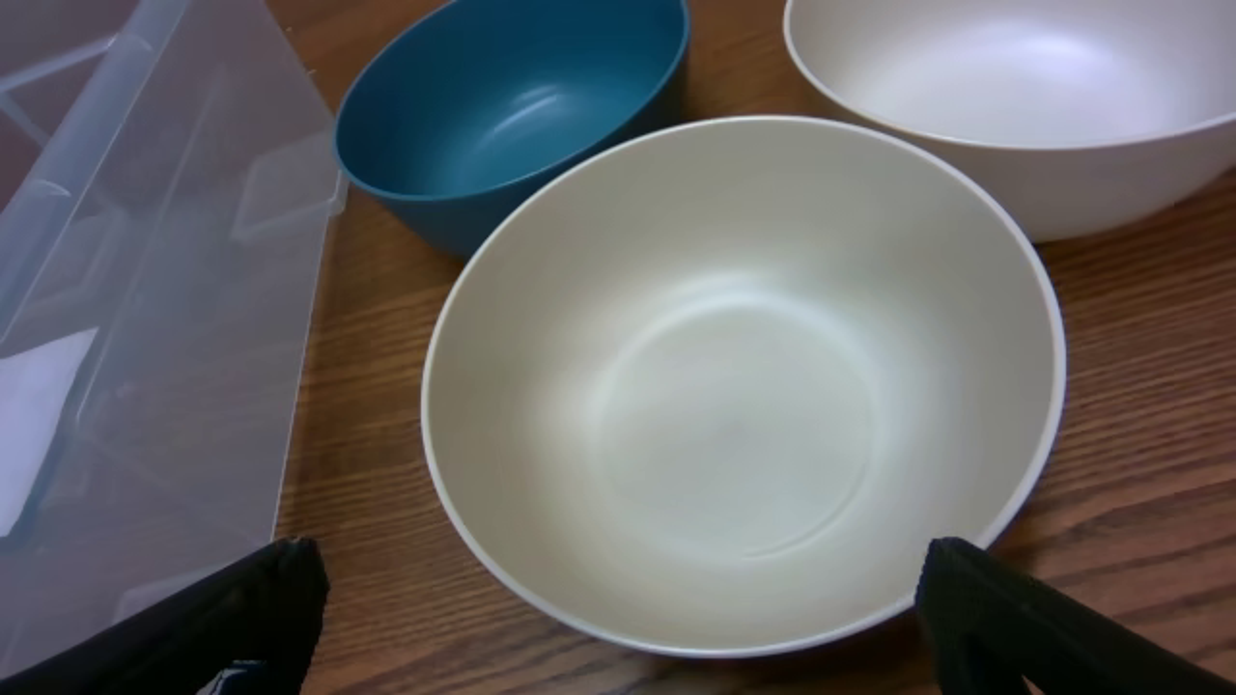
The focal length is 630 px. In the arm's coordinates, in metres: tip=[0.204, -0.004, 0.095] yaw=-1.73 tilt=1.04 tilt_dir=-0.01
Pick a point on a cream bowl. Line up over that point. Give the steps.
Cream bowl: pixel (744, 392)
Going straight down, the gripper lands at: (669, 632)
Gap right in the picture ≈ 0.020 m
Gap up in the picture ≈ 0.090 m
Picture right, in the arm's axes = (cos(yaw), sin(yaw)) = (cos(-1.73), sin(-1.73)) = (-0.159, -0.987)
Picture up, in the arm's axes = (-sin(yaw), cos(yaw)) = (0.987, -0.159)
Move = gap right * picture right + gap up * picture up = 0.020 * (-0.159, -0.987) + 0.090 * (0.987, -0.159) = (0.086, -0.034) m
Target = tip + move = (0.204, -0.004) + (0.086, -0.034) = (0.290, -0.038) m
Length of the move = sqrt(0.086^2 + (-0.034)^2) = 0.092 m
Lined up before moving (within 0.02 m)? 0.092 >= 0.02, so no
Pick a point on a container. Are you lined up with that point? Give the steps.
Container: pixel (174, 190)
Going straight down, the gripper lands at: (669, 632)
Gap right in the picture ≈ -0.167 m
Gap up in the picture ≈ 0.145 m
Picture right, in the arm's axes = (cos(yaw), sin(yaw)) = (cos(-1.73), sin(-1.73)) = (-0.159, -0.987)
Picture up, in the arm's axes = (-sin(yaw), cos(yaw)) = (0.987, -0.159)
Move = gap right * picture right + gap up * picture up = -0.167 * (-0.159, -0.987) + 0.145 * (0.987, -0.159) = (0.170, 0.142) m
Target = tip + move = (0.204, -0.004) + (0.170, 0.142) = (0.374, 0.138) m
Length of the move = sqrt(0.170^2 + 0.142^2) = 0.222 m
Lined up (within 0.02 m)? 0.222 >= 0.02, so no
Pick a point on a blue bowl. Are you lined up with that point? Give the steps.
Blue bowl: pixel (516, 83)
Going straight down, the gripper lands at: (669, 632)
Gap right in the picture ≈ -0.081 m
Gap up in the picture ≈ 0.292 m
Picture right, in the arm's axes = (cos(yaw), sin(yaw)) = (cos(-1.73), sin(-1.73)) = (-0.159, -0.987)
Picture up, in the arm's axes = (-sin(yaw), cos(yaw)) = (0.987, -0.159)
Move = gap right * picture right + gap up * picture up = -0.081 * (-0.159, -0.987) + 0.292 * (0.987, -0.159) = (0.301, 0.034) m
Target = tip + move = (0.204, -0.004) + (0.301, 0.034) = (0.505, 0.030) m
Length of the move = sqrt(0.301^2 + 0.034^2) = 0.303 m
Lined up (within 0.02 m)? 0.303 >= 0.02, so no
